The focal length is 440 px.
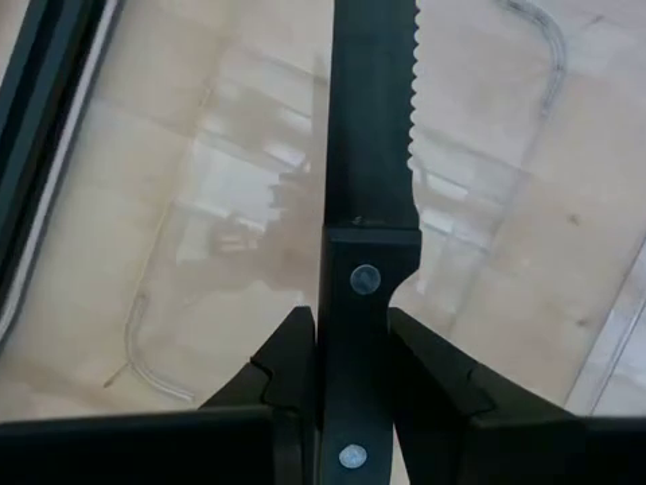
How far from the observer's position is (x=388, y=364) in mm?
88

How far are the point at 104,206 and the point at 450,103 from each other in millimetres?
159

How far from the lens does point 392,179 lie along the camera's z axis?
0.089 metres

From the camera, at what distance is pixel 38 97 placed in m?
0.174

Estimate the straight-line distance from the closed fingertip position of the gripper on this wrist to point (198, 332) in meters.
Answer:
0.114

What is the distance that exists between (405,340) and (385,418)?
0.017 meters

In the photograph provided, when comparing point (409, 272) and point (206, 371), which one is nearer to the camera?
point (409, 272)

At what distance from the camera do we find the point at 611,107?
0.193 m

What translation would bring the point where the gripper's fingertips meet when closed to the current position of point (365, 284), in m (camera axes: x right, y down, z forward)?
(0.002, -0.012, -0.025)

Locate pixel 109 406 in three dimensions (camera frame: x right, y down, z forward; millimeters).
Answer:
(-103, 79, 205)

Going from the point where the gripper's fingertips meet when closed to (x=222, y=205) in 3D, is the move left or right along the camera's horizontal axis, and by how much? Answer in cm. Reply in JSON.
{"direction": "left", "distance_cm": 5.1}

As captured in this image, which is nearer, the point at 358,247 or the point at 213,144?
the point at 358,247

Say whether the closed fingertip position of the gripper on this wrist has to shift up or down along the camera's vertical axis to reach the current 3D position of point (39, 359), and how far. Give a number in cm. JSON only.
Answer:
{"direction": "down", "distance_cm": 3.5}

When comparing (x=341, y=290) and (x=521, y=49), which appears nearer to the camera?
(x=341, y=290)

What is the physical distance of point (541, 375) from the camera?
8.23 inches

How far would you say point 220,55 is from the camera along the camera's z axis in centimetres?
18.4

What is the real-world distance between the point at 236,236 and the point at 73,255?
76 millimetres

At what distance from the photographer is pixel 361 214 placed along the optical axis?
0.291ft

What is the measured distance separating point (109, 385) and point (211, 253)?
0.270 ft

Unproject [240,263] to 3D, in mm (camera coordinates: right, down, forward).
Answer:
(-38, 10, 197)

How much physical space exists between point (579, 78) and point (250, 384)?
19.7cm

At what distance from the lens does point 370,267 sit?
8.4 centimetres

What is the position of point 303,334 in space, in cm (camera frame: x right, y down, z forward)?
(-0.4, 1.9, 8.8)

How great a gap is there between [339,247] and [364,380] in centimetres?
2.7

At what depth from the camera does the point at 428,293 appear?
202 millimetres
